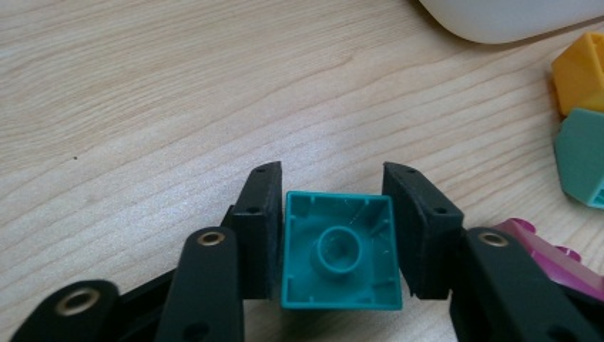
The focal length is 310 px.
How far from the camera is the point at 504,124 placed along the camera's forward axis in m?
0.137

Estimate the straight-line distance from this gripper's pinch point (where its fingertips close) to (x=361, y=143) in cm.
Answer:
2.7

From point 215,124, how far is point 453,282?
0.099m

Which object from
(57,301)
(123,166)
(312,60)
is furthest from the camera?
(312,60)

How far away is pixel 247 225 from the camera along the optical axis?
0.071 m

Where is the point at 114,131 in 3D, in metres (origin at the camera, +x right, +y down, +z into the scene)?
(-0.073, -0.015, 0.119)

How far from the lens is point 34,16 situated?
0.139 m

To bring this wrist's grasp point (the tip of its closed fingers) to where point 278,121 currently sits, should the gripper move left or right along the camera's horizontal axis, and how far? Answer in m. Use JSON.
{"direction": "left", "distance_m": 0.019}

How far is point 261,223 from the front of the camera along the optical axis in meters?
0.071

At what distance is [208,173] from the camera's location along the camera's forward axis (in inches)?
4.56

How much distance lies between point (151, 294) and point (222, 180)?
0.184 feet

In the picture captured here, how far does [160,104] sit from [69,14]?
0.224 ft

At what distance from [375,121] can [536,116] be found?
77 mm

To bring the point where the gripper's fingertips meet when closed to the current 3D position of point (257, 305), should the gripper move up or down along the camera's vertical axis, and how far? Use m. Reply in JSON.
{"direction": "down", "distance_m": 0.034}

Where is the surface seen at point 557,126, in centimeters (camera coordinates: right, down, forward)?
(11.6, -2.1, 13.9)

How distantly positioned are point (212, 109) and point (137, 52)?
46 millimetres

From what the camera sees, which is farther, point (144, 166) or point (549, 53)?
point (549, 53)

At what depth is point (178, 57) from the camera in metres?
0.137

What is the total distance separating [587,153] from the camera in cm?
11.7

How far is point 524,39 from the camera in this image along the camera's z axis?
0.160 meters

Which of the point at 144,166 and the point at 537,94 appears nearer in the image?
the point at 144,166

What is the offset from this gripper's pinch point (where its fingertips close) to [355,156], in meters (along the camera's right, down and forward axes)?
(0.012, -0.014, 0.011)

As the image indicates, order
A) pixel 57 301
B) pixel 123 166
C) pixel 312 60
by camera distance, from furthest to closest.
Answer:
pixel 312 60 → pixel 123 166 → pixel 57 301

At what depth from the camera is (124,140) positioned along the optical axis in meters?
0.118

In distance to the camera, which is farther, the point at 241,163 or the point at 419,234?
the point at 241,163

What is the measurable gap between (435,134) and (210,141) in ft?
0.307

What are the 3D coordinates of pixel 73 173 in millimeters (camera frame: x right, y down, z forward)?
(-83, 1, 111)
